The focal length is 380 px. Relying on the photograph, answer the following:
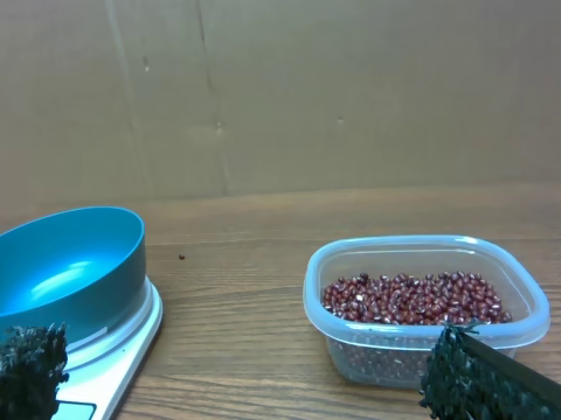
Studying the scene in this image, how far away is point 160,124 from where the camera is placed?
23.72 inches

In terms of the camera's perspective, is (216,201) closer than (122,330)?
No

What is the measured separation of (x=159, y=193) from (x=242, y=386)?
43.8 cm

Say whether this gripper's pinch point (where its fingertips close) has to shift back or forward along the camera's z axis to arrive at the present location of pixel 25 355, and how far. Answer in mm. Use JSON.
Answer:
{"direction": "back", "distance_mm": 20}

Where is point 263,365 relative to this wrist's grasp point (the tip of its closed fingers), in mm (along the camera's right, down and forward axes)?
(-7, 95, 220)

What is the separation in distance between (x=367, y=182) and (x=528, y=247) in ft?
0.796

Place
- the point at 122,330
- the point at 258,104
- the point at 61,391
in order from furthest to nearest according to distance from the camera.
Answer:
1. the point at 258,104
2. the point at 122,330
3. the point at 61,391

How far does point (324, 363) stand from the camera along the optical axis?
31.2cm

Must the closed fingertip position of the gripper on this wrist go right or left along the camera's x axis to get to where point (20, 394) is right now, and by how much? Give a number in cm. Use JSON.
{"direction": "left", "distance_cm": 4.7}

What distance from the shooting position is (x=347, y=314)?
294mm

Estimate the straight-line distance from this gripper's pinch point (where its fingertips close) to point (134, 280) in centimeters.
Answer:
24.3

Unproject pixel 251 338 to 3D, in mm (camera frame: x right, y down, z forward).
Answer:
(-26, 117, 342)

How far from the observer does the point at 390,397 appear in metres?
0.280

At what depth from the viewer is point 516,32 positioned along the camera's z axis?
1.668 feet

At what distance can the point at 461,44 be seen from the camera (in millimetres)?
520

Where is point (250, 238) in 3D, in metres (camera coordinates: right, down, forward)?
(-0.040, 0.038, 0.504)

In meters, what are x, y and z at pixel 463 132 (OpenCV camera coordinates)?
(0.264, -0.113, 0.569)

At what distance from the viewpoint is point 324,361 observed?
31.4 cm

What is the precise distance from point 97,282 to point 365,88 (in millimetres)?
447

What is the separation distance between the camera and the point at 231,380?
30.3 centimetres

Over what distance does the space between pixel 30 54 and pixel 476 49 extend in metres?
0.659

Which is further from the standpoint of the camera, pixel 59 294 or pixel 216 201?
pixel 216 201

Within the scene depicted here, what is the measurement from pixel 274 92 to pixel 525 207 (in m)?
0.371

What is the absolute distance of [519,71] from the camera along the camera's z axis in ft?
1.734

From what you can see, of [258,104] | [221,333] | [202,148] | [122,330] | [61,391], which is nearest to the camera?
[61,391]

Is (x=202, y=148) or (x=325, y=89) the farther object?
(x=202, y=148)

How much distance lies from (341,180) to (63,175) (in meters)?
0.492
